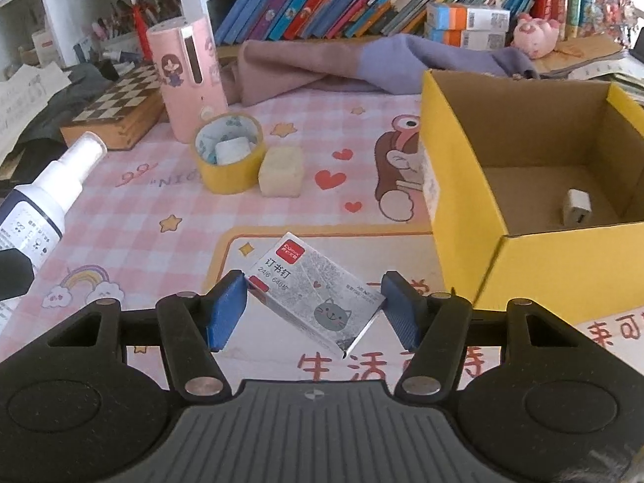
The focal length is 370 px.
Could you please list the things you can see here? A gripper, a small printed box, an open yellow box, a roll of tape, a pale block, a pink cylinder, a chessboard, a white bottle, folded cloth, books and a pink pig figurine.
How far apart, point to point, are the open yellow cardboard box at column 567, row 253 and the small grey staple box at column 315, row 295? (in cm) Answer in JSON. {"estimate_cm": 15}
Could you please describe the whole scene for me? A gripper with blue pads holds a small box with a cat face on it above a table covered with a pink checked cloth. An open yellow box stands on the right, while a roll of tape, a pink cylinder and a chessboard sit further back on the left. A row of colourful books lines the back of the table.
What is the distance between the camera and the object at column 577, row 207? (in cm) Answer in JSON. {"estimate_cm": 29}
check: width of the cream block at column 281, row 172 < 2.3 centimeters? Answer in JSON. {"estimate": false}
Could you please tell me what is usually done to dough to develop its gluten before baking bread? It is kneaded.
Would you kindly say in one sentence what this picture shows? It shows a black gripper with blue pads holding a small printed box over a cluttered table with a pink patterned cloth.
